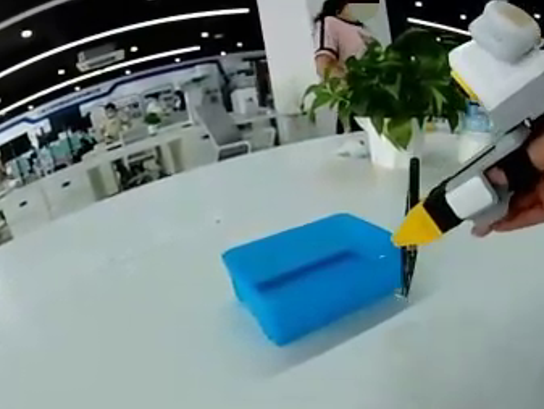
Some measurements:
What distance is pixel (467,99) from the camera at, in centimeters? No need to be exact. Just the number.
68
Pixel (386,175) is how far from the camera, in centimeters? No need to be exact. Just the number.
74
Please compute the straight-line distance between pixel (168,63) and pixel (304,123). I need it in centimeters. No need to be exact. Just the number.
297
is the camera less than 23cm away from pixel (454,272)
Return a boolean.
False
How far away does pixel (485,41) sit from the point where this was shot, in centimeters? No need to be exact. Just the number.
16
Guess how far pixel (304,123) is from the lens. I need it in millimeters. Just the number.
3188
